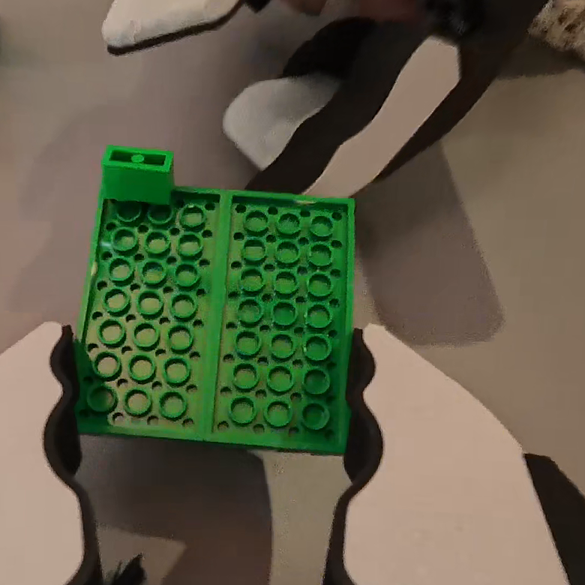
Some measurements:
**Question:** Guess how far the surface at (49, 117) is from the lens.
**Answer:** 0.222 m.

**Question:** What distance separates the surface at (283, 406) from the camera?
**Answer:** 0.137 m.

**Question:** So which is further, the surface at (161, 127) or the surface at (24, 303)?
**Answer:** The surface at (161, 127).

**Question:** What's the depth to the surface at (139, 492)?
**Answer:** 0.159 m.

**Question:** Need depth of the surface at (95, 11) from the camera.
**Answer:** 0.257 m.

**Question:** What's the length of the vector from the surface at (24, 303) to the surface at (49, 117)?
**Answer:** 0.079 m.

